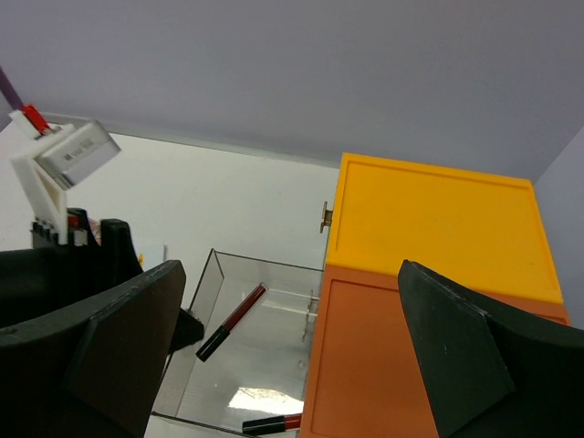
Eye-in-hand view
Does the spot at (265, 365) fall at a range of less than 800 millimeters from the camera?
yes

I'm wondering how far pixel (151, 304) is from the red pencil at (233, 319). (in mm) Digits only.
288

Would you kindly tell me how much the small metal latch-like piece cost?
Can't tell from the photo

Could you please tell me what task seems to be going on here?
Handling red and black sticks in a bin

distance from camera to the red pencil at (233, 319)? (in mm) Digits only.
391

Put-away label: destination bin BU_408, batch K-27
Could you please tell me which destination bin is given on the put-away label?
The destination bin on the label is BU_408.

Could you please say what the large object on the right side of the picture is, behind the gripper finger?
A yellow and orange box-like object

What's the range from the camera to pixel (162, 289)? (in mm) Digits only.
126

